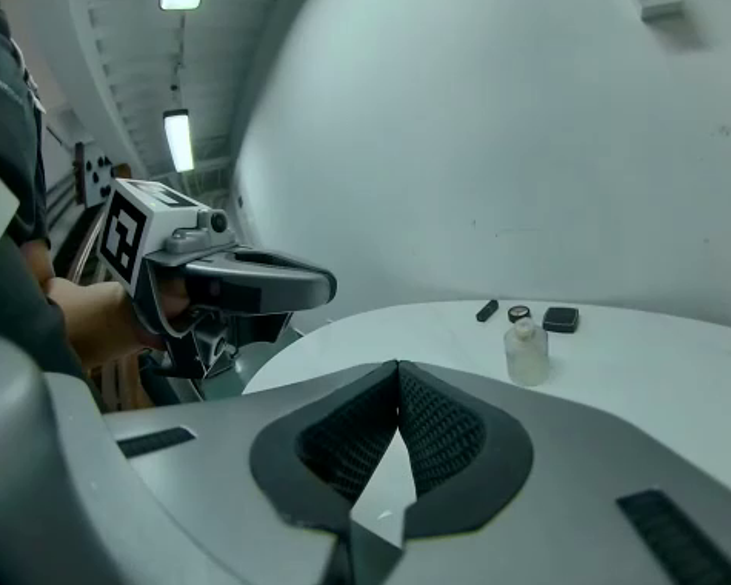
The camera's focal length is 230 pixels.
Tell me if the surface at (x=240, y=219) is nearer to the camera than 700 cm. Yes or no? yes
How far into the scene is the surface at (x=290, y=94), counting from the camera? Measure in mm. 949 mm
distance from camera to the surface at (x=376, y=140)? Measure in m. 0.66 m
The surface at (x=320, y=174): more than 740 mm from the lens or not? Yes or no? yes
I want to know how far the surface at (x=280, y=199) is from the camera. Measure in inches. 60 in
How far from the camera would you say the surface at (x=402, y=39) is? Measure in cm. 41 cm
